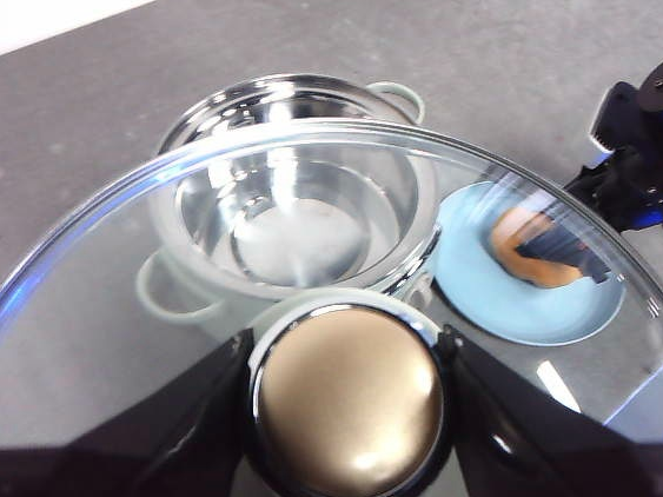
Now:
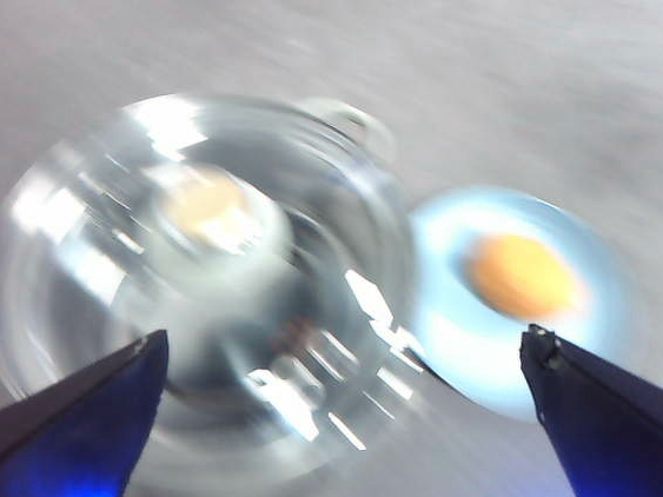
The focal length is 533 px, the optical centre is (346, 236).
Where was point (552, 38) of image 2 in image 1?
[589, 70]
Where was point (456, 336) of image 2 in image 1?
[467, 284]
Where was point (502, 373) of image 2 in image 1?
[502, 317]
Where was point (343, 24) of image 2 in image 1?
[409, 45]
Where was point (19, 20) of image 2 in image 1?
[161, 22]
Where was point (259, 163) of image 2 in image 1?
hidden
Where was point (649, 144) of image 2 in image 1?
out of view
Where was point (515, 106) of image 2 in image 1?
[547, 120]
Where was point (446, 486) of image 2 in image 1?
on the gripper
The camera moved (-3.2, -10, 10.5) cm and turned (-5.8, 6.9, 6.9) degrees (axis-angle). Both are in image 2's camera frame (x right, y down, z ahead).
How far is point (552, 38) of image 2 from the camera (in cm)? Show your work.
Match in image 1: (589, 70)
Lens distortion: small
Corrected for the turn = (589, 70) rotated by (5.8, -6.9, -6.9) degrees = (499, -7)
Disparity in x = 499 - 552 = -53 px
Pixels from centre = 499 - 346 = 153 px
Depth = (focal length * move right - pixels from centre * move ahead) / disparity = (533 * (-3.2) - 153 * 10.5) / (-53) = (-1705.6 - 1606.5) / (-53) = -3312.1 / (-53) = 62.5 cm
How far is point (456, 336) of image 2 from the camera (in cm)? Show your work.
Match in image 1: (467, 284)
Lens distortion: small
Corrected for the turn = (467, 284) rotated by (5.8, -6.9, -6.9) degrees = (402, 219)
Disparity in y = 219 - 336 = -117 px
Pixels from centre = 219 - 236 = -17 px
Depth = (focal length * move down - pixels from centre * move ahead) / disparity = (533 * (-10) - (-17) * 10.5) / (-117) = (-5330 - (-178.5)) / (-117) = -5151.5 / (-117) = 44.0 cm
